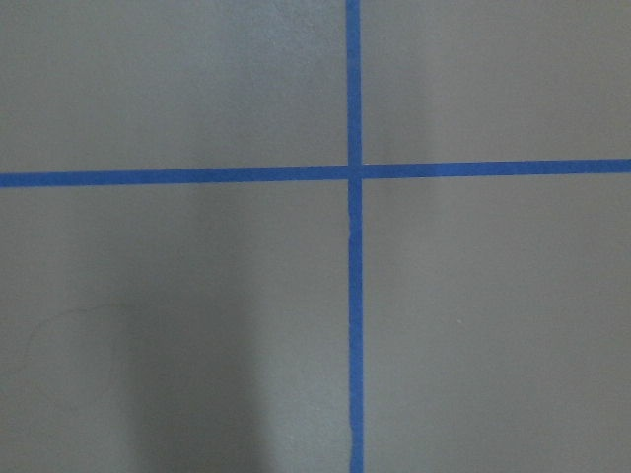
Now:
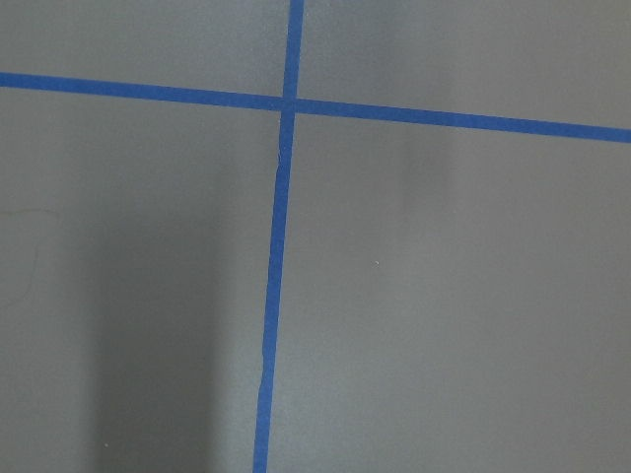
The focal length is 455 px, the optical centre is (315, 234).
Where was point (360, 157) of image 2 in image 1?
[430, 216]
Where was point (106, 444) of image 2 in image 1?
out of view
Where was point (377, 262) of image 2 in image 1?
[457, 320]
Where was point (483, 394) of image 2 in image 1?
[578, 443]
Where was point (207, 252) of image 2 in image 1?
[287, 327]
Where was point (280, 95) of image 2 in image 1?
[345, 163]
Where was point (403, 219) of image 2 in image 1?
[480, 274]
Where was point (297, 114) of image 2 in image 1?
[363, 180]
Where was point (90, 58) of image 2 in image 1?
[154, 146]
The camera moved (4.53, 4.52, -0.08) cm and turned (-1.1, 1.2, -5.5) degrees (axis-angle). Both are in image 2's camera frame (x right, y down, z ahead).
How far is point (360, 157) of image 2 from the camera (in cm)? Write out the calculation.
Match in image 1: (430, 216)
Lens distortion: small
With the camera's turn undone = (430, 216) rotated by (1.1, -1.2, 5.5) degrees = (422, 218)
Disparity in x = 422 − 360 = 62 px
Pixels from centre = 422 − 315 = 107 px
Depth = (focal length × move right − pixels from centre × move ahead) / disparity = (455 × 4.53 − 107 × (-0.08)) / 62 = (2061.15 − (-8.56)) / 62 = 2069.71 / 62 = 33.4 cm
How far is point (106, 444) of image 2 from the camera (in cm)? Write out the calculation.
Match in image 1: out of view, so can't triangulate
Estimated depth ≈ 32.8 cm
